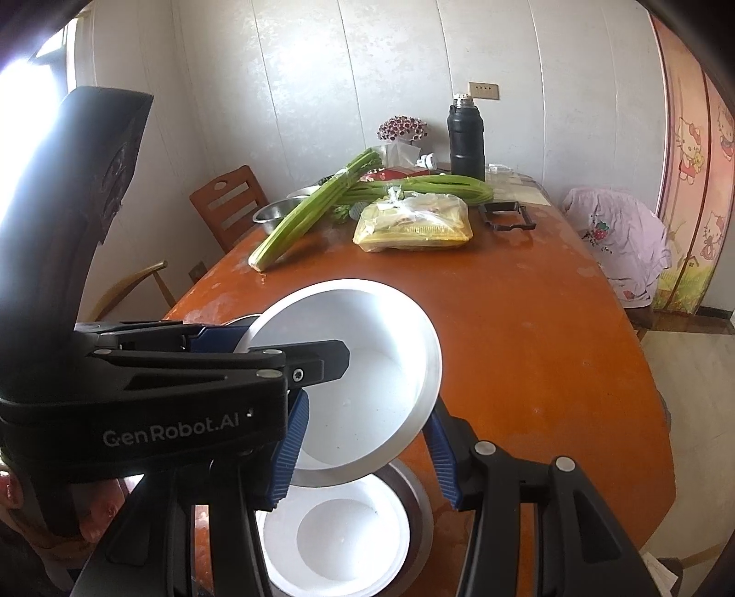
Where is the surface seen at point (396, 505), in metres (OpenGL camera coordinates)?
(0.021, -0.122, -0.157)

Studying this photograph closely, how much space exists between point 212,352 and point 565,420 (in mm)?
310

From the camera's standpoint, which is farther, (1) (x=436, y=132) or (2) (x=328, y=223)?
(1) (x=436, y=132)

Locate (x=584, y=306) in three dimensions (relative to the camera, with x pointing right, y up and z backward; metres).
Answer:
(0.328, 0.021, -0.328)

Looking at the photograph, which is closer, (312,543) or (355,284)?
(355,284)

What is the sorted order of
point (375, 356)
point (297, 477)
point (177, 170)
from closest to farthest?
point (297, 477), point (375, 356), point (177, 170)

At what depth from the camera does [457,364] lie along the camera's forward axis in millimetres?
301

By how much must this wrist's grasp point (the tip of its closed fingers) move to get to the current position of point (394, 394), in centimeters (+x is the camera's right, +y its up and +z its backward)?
(1.6, -0.4, -2.2)

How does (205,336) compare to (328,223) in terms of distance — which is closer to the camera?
(205,336)

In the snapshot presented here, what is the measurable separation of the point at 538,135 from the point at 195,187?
5.390 ft

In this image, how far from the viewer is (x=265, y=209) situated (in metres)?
0.669

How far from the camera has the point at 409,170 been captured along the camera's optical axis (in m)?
0.685

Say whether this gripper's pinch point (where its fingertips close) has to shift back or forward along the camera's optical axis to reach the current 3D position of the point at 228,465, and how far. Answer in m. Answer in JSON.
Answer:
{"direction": "back", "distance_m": 0.062}

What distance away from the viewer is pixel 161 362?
6.7cm

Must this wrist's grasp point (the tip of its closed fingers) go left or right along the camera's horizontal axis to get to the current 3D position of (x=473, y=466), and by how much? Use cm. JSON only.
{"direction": "right", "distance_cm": 3.2}

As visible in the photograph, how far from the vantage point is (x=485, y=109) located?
822mm

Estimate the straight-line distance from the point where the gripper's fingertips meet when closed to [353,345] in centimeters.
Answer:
5.2

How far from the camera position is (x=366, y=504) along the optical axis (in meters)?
0.194

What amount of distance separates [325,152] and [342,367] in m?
1.273

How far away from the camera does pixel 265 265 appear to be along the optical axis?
0.527m

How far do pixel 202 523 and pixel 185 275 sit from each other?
1319 mm

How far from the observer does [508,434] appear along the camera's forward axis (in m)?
0.228

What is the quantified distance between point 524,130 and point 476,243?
0.850 m

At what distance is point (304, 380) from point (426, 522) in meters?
0.137

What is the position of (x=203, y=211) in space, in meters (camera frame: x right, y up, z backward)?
(-0.683, 0.466, -0.992)

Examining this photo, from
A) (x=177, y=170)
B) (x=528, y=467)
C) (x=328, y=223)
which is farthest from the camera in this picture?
(x=177, y=170)

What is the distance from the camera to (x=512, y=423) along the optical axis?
0.236m
